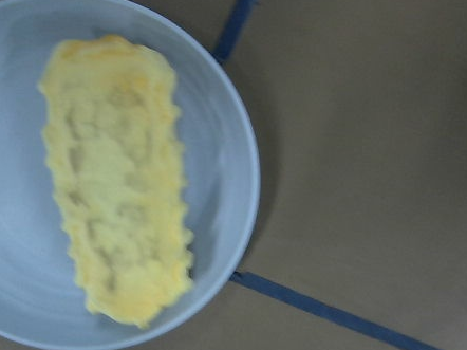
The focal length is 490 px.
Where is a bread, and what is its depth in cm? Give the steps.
Position in the image: (118, 229)
Edges: (102, 37), (131, 325)
Size in the image = sqrt((131 - 102)^2 + (325 - 37)^2) = 289 px
Physical size: about 15.2 cm
Depth = focal length * physical size / size in the image = 490 * 15.2 / 289 = 25.8 cm
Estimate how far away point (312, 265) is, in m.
0.307
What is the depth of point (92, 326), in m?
0.296
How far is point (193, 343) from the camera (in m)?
0.316
